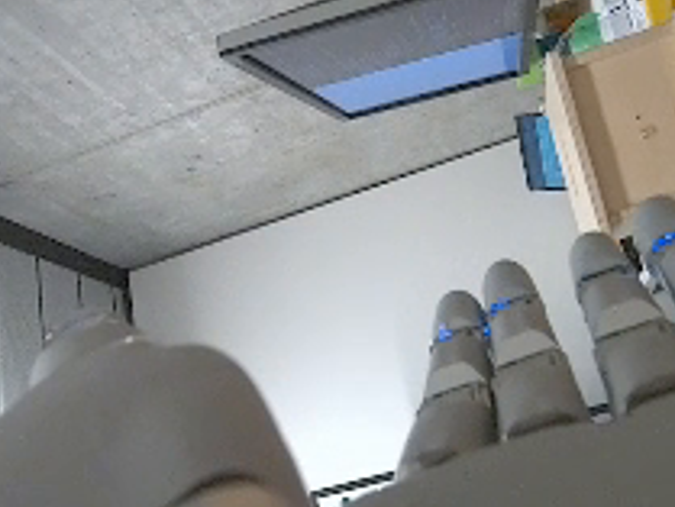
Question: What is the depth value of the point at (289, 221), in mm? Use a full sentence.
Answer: The distance from the camera to the point at (289, 221) is 2573 mm.

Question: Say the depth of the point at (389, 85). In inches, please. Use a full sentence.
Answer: The point at (389, 85) has a depth from the camera of 47 in.

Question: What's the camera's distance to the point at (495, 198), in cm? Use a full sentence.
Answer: The point at (495, 198) has a depth from the camera of 238 cm.

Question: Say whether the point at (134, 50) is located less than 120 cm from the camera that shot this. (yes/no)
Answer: no

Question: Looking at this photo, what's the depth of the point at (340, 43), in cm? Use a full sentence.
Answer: From the viewpoint of this photo, the point at (340, 43) is 88 cm away.

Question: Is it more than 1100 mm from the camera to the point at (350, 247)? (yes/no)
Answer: yes

